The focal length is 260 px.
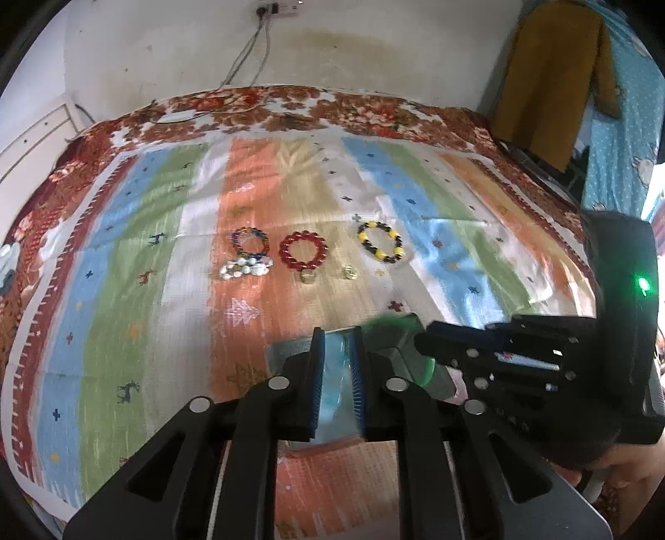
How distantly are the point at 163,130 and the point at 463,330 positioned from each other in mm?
959

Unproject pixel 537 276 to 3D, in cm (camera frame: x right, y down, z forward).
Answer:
(42.8, 0.5, 42.4)

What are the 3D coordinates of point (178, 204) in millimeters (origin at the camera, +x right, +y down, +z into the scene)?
(-293, -129, 393)

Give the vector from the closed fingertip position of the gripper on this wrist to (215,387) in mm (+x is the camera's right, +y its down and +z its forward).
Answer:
(-121, 78, 86)

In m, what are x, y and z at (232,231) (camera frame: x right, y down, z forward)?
(-0.162, -0.066, 0.370)

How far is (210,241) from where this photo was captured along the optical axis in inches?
13.78

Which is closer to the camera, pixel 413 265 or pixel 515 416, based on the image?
pixel 515 416

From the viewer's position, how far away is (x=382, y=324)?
8.95 inches

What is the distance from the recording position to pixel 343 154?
1.977 ft

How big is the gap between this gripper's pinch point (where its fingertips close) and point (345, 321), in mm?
170

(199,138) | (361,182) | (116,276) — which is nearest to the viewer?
(116,276)

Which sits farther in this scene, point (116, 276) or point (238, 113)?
point (238, 113)

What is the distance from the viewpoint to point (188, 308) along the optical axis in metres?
0.269

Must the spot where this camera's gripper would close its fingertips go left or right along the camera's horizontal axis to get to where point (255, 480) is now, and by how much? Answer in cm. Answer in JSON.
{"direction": "left", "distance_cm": 1.7}

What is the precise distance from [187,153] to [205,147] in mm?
53

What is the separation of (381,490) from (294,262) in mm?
292

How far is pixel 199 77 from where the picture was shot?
671 millimetres

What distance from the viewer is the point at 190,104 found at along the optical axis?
2.288 ft

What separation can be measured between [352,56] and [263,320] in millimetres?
1080

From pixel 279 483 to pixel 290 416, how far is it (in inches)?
6.96

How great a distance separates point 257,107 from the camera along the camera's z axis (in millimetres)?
739

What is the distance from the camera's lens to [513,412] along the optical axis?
0.252 ft

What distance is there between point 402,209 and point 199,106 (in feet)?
2.778

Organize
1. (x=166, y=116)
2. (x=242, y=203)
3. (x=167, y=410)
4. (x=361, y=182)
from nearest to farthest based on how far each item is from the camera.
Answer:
(x=167, y=410) < (x=242, y=203) < (x=361, y=182) < (x=166, y=116)

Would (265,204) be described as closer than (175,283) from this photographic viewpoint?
No

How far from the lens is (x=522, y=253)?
471mm

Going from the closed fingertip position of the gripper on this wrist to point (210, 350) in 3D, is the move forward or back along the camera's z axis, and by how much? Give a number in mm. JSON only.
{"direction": "forward", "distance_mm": 112}
